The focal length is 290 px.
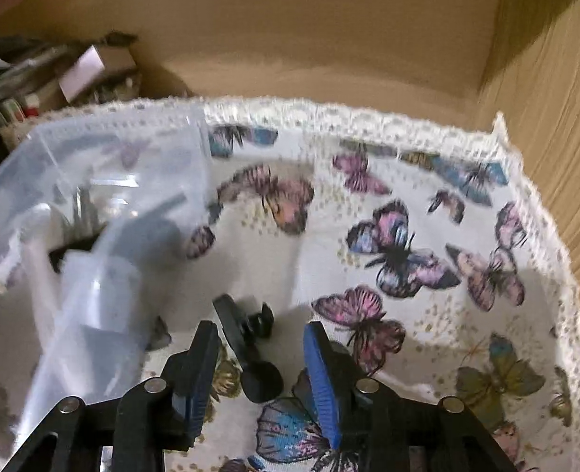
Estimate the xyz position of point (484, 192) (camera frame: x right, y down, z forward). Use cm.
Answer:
(18.2, -4.4, 22.7)

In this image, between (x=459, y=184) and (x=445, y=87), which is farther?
(x=445, y=87)

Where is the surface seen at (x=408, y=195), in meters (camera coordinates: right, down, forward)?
(0.094, -0.033, 0.218)

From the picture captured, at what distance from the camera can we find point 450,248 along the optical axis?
0.620ft

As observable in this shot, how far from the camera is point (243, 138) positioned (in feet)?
0.843

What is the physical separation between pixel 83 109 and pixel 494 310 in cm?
41.0

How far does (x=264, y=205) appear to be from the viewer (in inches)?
8.13

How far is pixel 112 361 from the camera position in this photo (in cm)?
12.1

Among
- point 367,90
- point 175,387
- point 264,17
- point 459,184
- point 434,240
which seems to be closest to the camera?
point 175,387

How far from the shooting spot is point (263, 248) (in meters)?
0.184

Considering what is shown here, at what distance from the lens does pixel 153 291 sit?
155 millimetres

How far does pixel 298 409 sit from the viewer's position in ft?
0.405

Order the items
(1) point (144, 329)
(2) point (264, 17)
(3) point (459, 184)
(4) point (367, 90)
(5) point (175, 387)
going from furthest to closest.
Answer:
(4) point (367, 90) → (2) point (264, 17) → (3) point (459, 184) → (1) point (144, 329) → (5) point (175, 387)

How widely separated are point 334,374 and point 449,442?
42mm

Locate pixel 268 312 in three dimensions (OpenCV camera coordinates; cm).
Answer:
(-1.1, 4.0, 15.0)

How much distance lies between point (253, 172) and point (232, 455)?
196 millimetres

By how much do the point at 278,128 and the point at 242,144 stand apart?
40 mm

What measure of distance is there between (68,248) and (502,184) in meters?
0.353

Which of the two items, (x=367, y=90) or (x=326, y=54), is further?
(x=367, y=90)

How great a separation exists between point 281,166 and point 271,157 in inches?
0.60

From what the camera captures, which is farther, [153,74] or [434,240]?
[153,74]

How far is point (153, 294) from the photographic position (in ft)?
0.506

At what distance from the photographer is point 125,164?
0.231 m
